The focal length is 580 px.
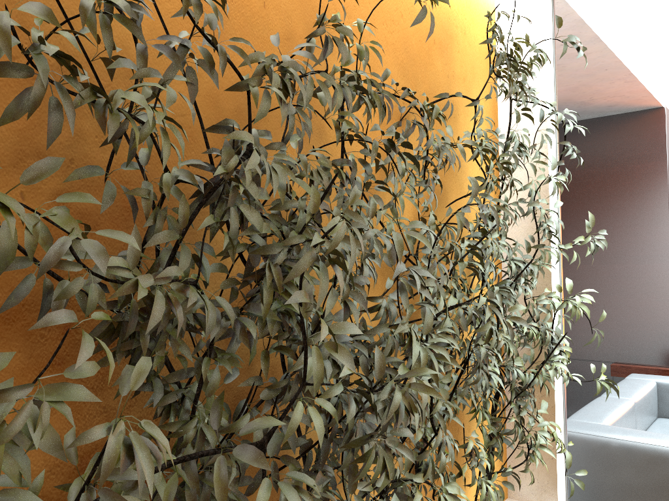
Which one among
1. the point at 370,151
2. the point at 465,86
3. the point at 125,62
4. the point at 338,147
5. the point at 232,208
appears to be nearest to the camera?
the point at 125,62

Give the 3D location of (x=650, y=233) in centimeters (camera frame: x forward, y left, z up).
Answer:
(539, -294, 15)

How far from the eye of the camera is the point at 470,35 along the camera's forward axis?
9.06ft

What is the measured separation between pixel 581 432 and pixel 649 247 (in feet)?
9.54

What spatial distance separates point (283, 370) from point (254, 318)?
365mm

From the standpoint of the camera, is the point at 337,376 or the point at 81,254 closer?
the point at 81,254

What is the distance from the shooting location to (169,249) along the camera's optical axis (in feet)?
3.88

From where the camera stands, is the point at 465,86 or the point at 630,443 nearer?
the point at 465,86

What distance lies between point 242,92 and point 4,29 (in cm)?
86

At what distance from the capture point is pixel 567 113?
8.33 feet

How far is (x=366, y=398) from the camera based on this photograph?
3.82 feet

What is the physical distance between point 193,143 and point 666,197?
513 cm

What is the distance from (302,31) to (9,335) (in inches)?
47.9

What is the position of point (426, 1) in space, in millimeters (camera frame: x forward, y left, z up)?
(2439, -389, 1049)

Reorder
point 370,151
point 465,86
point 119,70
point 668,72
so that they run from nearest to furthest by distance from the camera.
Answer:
point 119,70, point 370,151, point 465,86, point 668,72

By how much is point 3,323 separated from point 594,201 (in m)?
5.62

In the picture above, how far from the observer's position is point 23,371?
114 cm

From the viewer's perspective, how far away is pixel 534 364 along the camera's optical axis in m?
2.86

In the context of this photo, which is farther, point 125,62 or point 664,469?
point 664,469

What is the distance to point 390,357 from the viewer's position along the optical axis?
60.9 inches

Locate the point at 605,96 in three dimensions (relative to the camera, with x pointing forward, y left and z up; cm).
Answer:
(495, -232, 132)

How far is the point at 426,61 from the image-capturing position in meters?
2.42

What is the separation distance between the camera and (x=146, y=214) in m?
1.12
